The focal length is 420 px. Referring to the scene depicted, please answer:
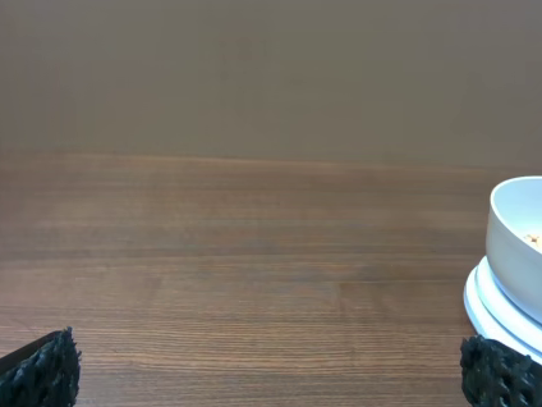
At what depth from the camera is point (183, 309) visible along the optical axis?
0.346 meters

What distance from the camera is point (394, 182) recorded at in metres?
0.578

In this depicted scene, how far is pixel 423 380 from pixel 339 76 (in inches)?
16.08

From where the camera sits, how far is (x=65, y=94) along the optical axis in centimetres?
57.2

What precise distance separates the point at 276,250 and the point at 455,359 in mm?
190

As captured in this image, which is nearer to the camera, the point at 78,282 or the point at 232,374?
the point at 232,374

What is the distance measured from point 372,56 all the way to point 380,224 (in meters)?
0.235

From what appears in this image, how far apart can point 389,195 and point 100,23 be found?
16.93 inches

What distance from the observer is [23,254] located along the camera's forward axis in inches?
15.69

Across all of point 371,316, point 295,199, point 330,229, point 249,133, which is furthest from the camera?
point 249,133

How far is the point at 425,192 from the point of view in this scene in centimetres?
55.4

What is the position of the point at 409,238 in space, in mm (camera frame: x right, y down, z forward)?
(153, 39, 454)

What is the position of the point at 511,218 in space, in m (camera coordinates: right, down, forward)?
(0.213, 0.013, 0.360)

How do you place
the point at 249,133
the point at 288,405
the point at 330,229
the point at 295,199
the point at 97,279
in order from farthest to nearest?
the point at 249,133, the point at 295,199, the point at 330,229, the point at 97,279, the point at 288,405

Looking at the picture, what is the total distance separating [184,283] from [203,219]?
0.110 m

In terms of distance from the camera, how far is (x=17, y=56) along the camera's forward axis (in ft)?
1.795

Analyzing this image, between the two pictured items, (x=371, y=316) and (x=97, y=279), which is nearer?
(x=371, y=316)

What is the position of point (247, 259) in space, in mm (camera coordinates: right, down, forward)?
(-23, 55, 408)

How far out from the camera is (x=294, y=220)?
0.475 m

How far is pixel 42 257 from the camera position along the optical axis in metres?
0.396

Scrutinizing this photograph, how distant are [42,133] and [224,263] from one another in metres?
0.376

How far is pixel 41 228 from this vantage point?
439 millimetres

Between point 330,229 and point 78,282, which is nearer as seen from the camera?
point 78,282
